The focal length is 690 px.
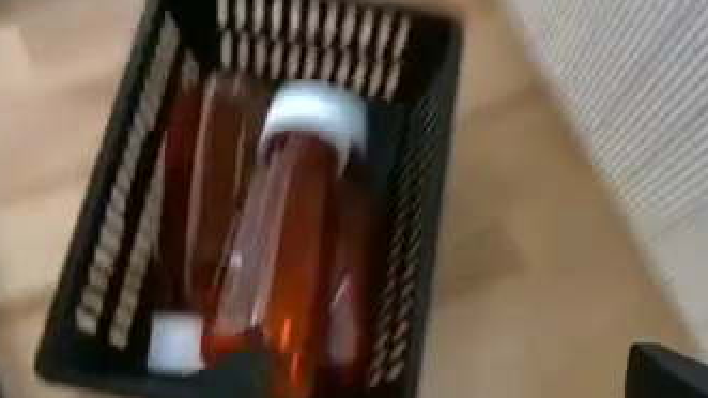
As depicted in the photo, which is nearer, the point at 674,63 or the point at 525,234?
the point at 674,63

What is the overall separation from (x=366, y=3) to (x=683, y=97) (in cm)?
11.8

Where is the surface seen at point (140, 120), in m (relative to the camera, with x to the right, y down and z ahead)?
(-0.073, -0.026, 0.244)

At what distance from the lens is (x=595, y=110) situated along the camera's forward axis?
0.275 metres

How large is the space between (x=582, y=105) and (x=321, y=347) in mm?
150

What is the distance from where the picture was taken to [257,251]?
21.8cm

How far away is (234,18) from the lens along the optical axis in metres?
0.278

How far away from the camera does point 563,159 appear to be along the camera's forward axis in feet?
0.978

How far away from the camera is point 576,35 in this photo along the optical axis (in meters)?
0.271

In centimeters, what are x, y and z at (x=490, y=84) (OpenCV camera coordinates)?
(6.1, -5.0, 30.9)

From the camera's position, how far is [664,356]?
0.315 feet

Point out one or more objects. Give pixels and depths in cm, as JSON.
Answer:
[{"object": "small black basket", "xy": [255, 210], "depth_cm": 22.4}]

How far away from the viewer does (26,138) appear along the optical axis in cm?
28.4

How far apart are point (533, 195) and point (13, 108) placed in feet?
0.707

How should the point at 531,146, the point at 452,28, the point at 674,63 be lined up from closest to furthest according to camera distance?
the point at 674,63 → the point at 452,28 → the point at 531,146

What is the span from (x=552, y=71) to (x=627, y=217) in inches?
2.75

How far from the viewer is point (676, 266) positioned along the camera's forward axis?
0.842 feet

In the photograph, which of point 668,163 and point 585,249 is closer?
point 668,163
